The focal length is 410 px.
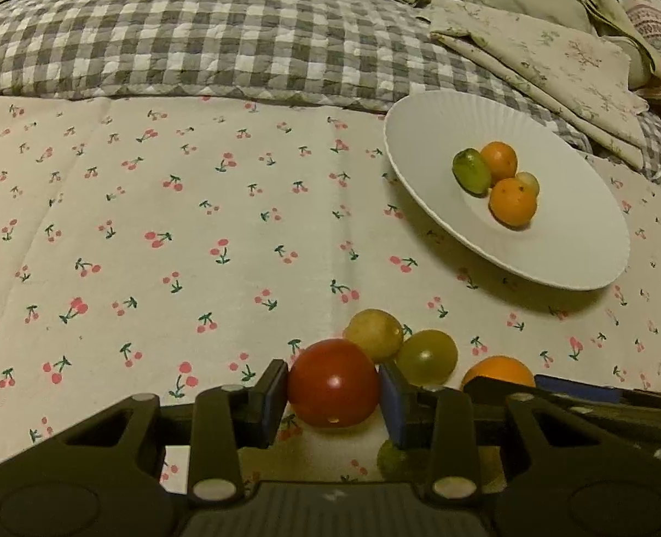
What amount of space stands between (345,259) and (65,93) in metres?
0.301

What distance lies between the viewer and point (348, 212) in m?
0.265

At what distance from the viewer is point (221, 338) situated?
0.651 ft

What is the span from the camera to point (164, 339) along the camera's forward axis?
0.632 feet

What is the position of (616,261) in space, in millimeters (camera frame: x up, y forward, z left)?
(6, 242, -207)

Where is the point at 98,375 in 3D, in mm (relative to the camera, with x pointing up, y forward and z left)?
(-52, 174, 115)

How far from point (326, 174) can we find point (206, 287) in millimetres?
120

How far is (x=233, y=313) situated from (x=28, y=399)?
0.399ft

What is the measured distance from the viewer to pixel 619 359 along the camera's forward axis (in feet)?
0.766

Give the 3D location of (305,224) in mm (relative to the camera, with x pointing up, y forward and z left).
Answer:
(27, 251, 15)

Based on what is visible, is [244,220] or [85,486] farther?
[244,220]

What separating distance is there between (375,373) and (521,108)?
343mm

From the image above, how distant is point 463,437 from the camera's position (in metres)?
0.075

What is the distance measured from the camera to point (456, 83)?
1.148 ft

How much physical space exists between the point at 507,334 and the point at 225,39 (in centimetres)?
32.3

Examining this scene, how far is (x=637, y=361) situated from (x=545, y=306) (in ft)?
0.306

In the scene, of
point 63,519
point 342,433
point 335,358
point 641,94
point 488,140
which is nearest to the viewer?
point 63,519

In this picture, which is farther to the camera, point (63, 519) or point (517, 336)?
point (517, 336)

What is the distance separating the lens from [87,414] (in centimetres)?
16.1

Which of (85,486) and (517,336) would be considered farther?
(517,336)

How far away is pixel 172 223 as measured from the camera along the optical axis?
238mm

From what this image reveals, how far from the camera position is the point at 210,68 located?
308 millimetres

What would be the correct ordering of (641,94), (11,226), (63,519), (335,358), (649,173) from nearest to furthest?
(63,519) → (335,358) → (11,226) → (649,173) → (641,94)
